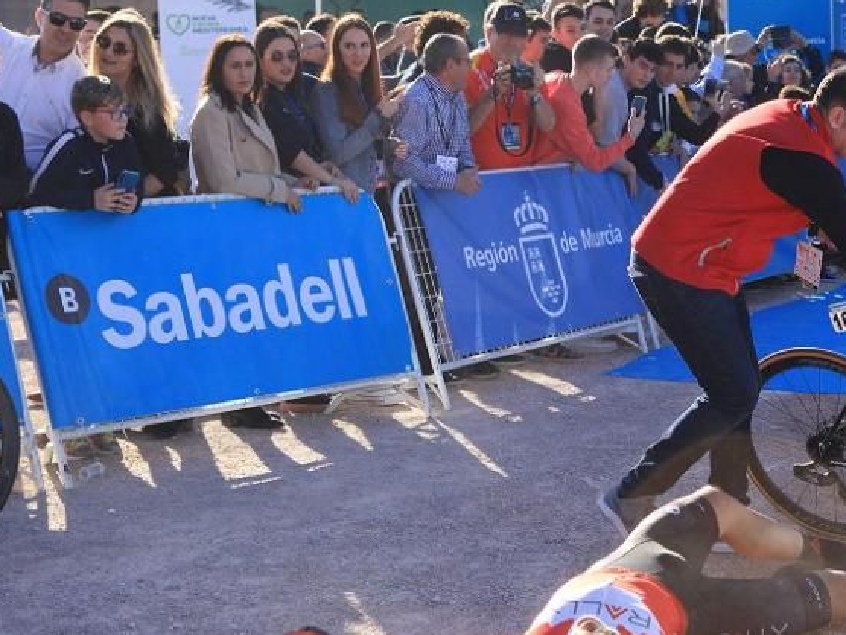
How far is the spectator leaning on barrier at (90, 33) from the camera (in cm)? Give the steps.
Endpoints: (103, 8), (80, 59)
Physical span ≈ 37.5 cm
Span in pixels = √((103 - 80)² + (59 - 8)²) = 56 px
Focal length ≈ 1630 px
Distance = focal length · physical span / span in pixels = 1630 · 37.5 / 56 = 1091.5 cm
